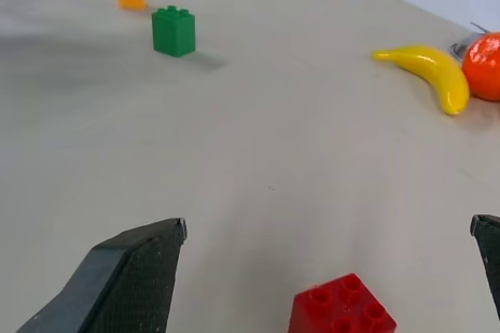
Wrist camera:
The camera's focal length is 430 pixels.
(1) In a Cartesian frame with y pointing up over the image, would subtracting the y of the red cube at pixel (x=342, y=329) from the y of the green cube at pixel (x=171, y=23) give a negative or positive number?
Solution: positive
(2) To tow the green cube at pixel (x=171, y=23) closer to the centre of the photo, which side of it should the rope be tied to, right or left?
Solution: right
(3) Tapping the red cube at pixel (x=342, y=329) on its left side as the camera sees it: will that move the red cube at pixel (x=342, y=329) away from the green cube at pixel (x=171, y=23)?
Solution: yes
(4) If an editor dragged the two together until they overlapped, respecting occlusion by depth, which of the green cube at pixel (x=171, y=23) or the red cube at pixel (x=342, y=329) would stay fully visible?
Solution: the red cube
